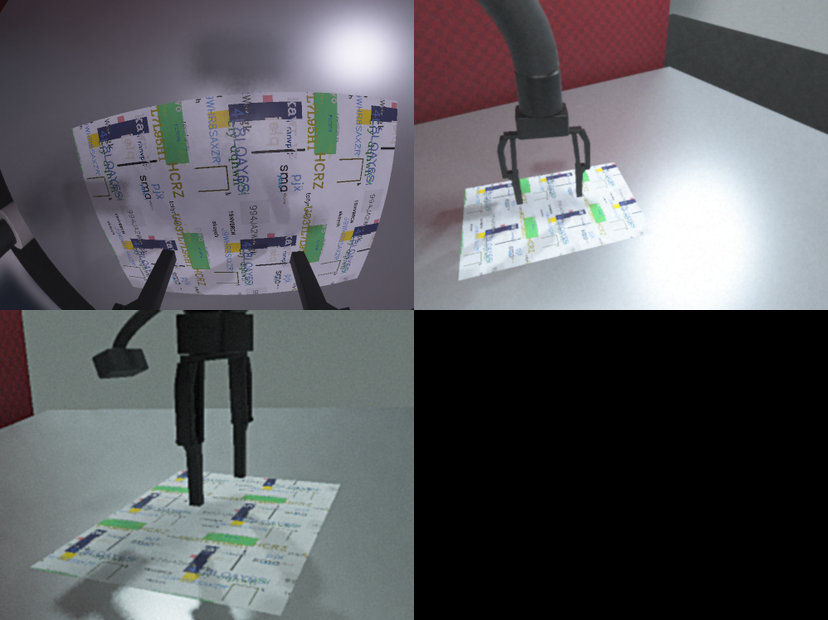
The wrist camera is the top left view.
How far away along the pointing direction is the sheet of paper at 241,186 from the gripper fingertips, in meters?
0.032
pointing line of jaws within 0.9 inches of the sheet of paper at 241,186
no
